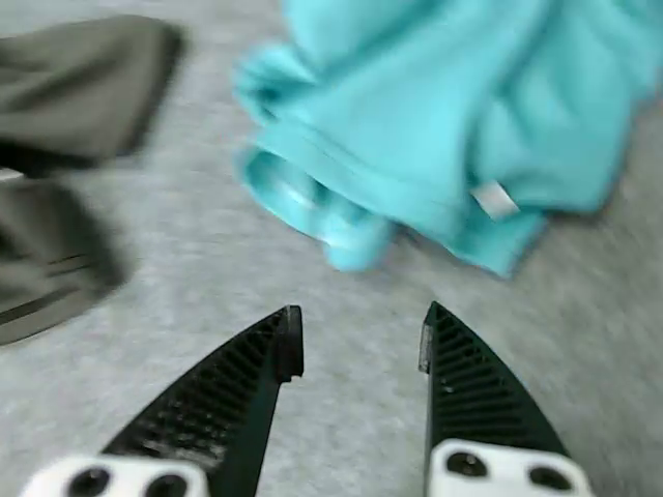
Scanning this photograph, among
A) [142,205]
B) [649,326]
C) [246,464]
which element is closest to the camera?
[246,464]

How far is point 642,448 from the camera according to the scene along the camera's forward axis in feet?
0.709

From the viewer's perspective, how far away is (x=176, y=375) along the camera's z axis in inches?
9.96

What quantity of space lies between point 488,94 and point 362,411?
0.166 m

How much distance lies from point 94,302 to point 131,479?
21.4 cm

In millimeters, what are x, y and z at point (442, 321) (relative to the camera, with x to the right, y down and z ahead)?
(32, 20, 121)

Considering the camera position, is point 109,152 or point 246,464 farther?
point 109,152

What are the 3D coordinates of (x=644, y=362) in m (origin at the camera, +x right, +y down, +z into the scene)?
(0.151, 0.055, 0.218)

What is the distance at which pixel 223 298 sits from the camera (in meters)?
0.253

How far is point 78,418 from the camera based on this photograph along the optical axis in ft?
0.854

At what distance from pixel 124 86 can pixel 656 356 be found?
304 mm

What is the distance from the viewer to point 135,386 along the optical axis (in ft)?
0.840

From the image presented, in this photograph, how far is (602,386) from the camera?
221mm

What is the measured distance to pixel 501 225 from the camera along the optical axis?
0.230m

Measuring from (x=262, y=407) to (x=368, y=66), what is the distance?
0.174 meters

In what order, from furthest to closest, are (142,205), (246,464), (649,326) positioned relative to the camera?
(142,205) → (649,326) → (246,464)

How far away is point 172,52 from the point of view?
266 mm

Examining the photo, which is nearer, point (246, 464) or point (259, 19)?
point (246, 464)

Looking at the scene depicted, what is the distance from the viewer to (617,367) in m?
0.220

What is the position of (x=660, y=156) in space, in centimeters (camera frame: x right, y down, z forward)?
(16.0, -4.1, 22.1)

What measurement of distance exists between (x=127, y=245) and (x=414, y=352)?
16.5 cm

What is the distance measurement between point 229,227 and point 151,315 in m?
0.064

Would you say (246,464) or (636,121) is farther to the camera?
(636,121)
